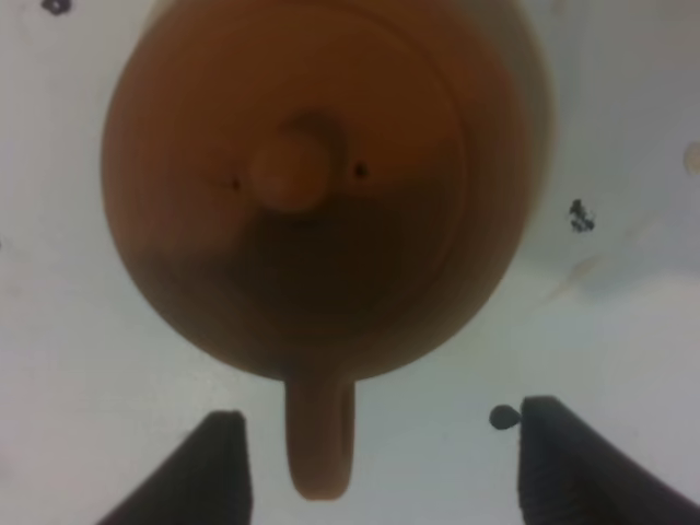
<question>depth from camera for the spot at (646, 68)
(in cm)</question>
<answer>16.8</answer>
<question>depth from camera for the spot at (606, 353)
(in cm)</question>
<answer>18.5</answer>
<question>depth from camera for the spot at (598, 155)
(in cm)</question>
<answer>17.4</answer>
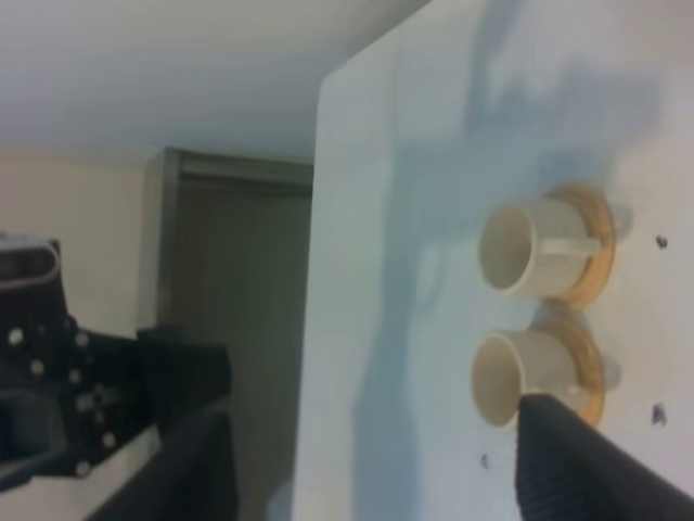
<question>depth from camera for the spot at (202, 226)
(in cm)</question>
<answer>157.6</answer>
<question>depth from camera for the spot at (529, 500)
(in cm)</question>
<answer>11.7</answer>
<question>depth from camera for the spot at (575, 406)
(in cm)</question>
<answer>34.3</answer>
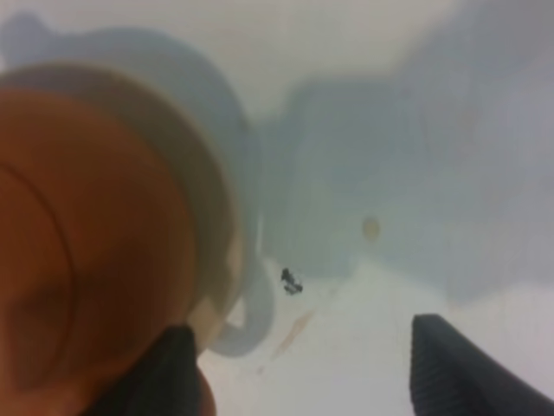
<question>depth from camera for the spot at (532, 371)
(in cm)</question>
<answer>9.1</answer>
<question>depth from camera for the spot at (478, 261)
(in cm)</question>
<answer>16.3</answer>
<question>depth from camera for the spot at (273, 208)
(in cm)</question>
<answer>16.6</answer>
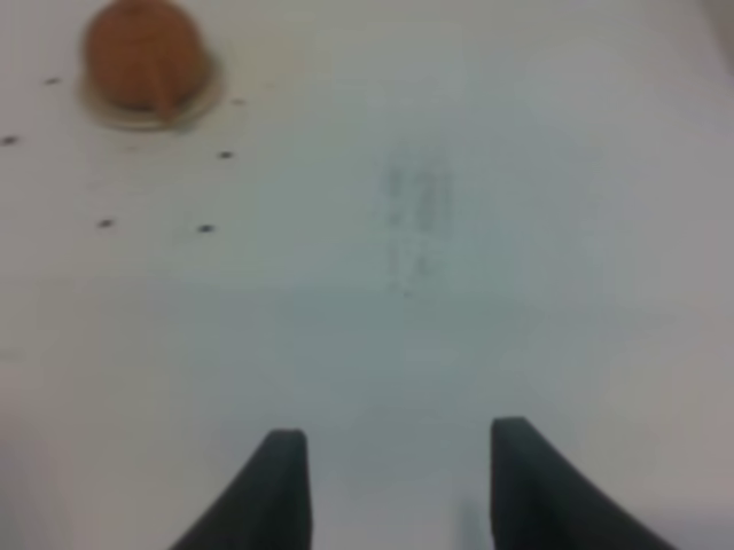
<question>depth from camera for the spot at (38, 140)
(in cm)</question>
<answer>50.5</answer>
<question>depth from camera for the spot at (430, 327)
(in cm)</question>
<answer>42.5</answer>
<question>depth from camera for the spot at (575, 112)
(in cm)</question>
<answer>55.3</answer>
